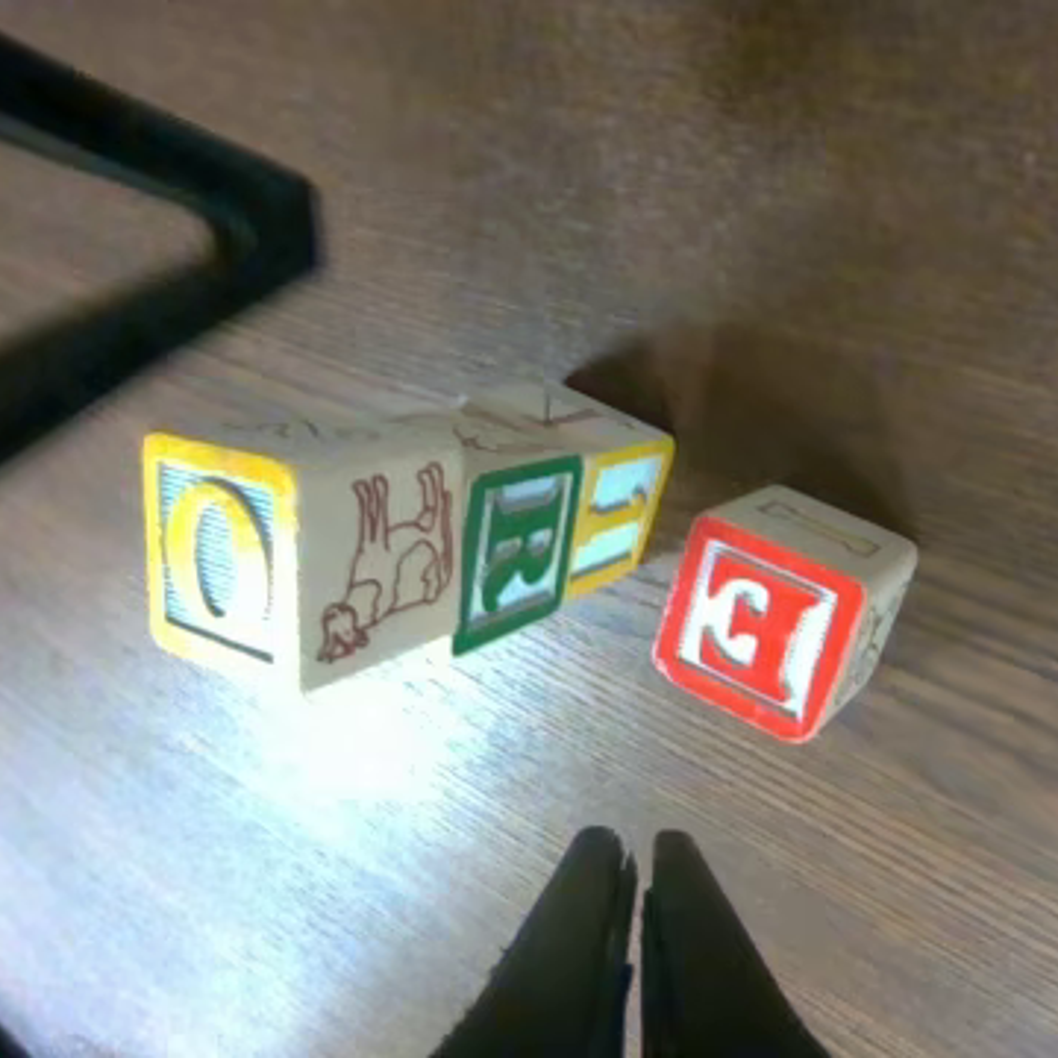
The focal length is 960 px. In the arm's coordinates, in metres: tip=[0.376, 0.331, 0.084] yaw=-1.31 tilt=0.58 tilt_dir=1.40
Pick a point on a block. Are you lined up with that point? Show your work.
Block: pixel (797, 571)
Where the gripper would land: (831, 689)
Offset right in the picture ≈ -0.007 m
Offset up in the picture ≈ 0.018 m
Picture right, in the arm's axes = (cos(yaw), sin(yaw)) = (cos(-1.31), sin(-1.31)) = (0.258, -0.966)
Picture up, in the arm's axes = (-sin(yaw), cos(yaw)) = (0.966, 0.258)
Move = offset right × picture right + offset up × picture up = -0.007 × (0.258, -0.966) + 0.018 × (0.966, 0.258) = (0.016, 0.011) m
New position = tip + move = (0.376, 0.331) + (0.016, 0.011) = (0.392, 0.342) m
Length of the move = √(0.016² + 0.011²) = 0.019 m
Lined up (within 0.02 m)? 0.019 < 0.02, so yes
